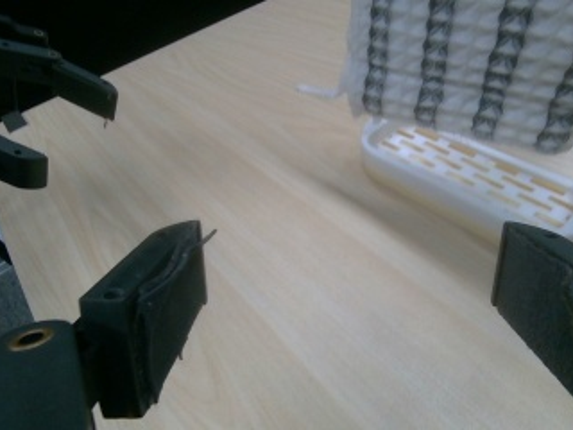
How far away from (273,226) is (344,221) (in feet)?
0.169

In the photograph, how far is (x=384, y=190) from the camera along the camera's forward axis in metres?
0.284

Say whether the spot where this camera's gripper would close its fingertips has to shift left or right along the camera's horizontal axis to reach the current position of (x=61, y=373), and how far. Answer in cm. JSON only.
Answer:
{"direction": "left", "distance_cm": 4.7}

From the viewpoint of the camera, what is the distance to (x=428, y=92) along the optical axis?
21.6 cm

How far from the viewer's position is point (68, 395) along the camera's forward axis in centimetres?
5.2

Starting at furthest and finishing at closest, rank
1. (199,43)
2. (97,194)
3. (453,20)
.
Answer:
(199,43), (97,194), (453,20)

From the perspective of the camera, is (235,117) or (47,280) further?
(235,117)

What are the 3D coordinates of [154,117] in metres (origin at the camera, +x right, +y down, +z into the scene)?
(-0.136, -0.102, 0.415)

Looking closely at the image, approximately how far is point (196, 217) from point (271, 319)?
0.361ft

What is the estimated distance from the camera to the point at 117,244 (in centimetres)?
30.0

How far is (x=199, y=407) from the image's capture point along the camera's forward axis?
8.11 inches

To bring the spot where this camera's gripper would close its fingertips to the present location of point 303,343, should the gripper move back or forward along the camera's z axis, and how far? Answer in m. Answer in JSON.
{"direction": "forward", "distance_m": 0.107}

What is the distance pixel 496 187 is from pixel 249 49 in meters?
0.352

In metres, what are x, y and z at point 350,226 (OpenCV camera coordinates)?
(0.044, 0.008, 0.268)

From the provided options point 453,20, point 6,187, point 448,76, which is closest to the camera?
point 453,20

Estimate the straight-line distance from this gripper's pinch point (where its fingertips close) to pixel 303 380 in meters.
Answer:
0.124

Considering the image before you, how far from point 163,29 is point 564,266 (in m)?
1.020

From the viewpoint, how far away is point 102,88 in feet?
0.852

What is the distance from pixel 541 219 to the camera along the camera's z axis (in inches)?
8.93

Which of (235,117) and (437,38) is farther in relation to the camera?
(235,117)

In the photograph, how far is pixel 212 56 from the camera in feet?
1.608

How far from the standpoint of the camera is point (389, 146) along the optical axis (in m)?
0.298

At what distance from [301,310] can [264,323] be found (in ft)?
0.077

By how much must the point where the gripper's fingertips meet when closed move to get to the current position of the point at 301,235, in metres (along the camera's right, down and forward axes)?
(-0.006, 0.008, 0.160)

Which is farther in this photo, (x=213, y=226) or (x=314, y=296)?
(x=213, y=226)

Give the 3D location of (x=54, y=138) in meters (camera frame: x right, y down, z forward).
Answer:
(-0.242, -0.080, 0.422)

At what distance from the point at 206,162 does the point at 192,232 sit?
26.4 cm
